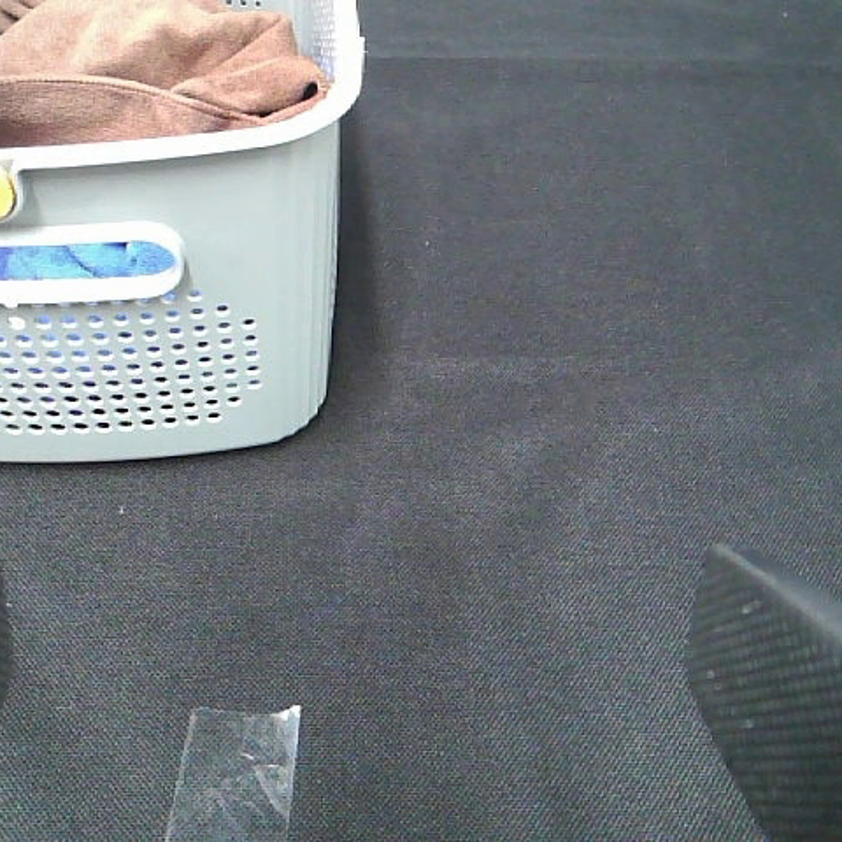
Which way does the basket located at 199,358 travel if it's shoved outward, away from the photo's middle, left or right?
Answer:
Left.
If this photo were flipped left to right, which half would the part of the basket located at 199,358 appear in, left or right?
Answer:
Right.
